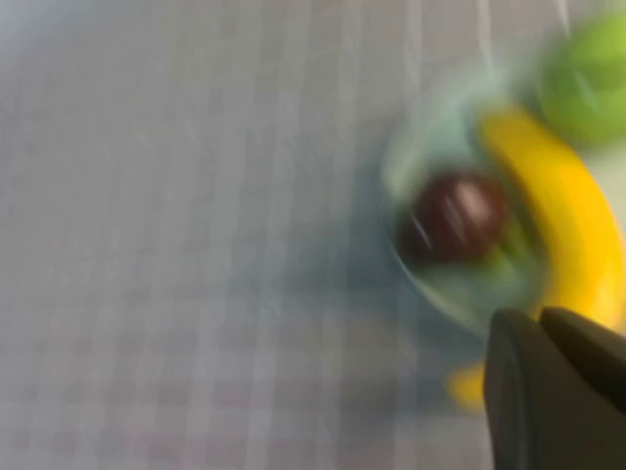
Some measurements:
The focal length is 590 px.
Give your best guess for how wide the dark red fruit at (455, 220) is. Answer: My estimate is 5.7 cm.
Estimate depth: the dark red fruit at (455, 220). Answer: It's about 32.2 cm away.
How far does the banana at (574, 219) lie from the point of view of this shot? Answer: Looks like 30.5 cm.
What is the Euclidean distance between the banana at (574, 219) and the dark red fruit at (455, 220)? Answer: It's about 5.9 cm.
